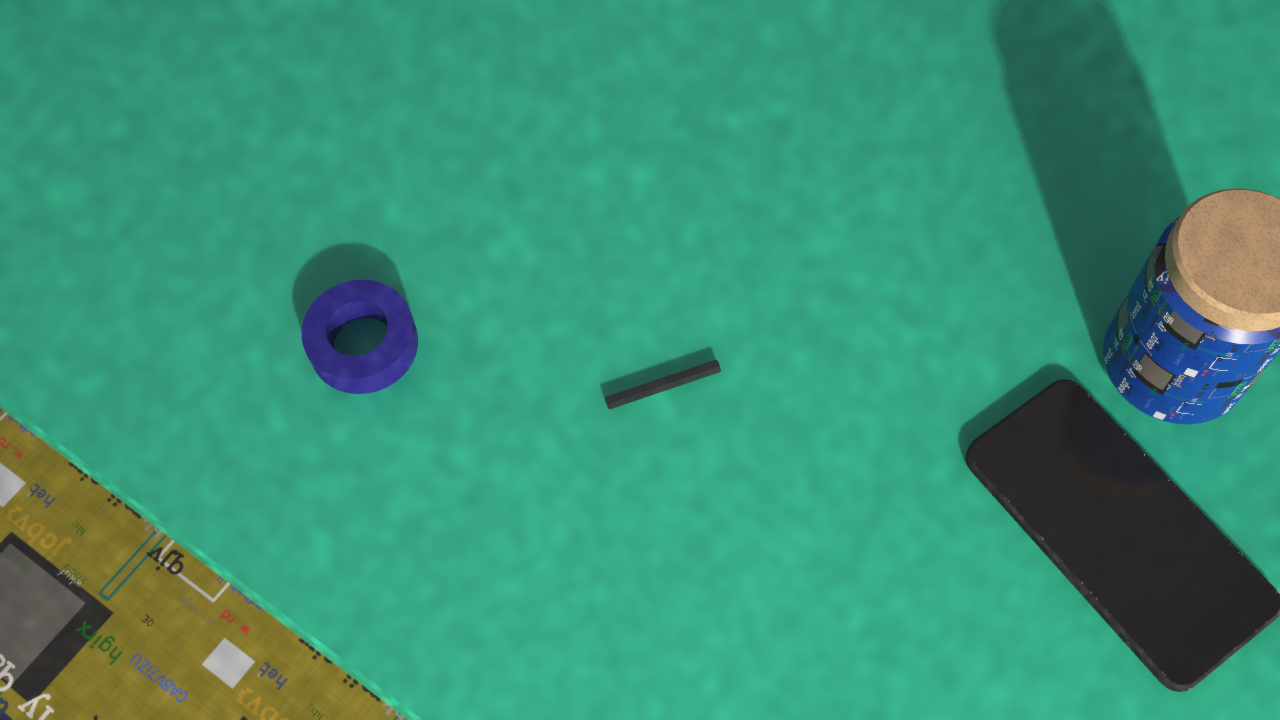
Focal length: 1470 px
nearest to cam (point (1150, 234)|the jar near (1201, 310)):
jar near (1201, 310)
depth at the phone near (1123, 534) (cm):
71.3
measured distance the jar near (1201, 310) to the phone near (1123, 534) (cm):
12.2
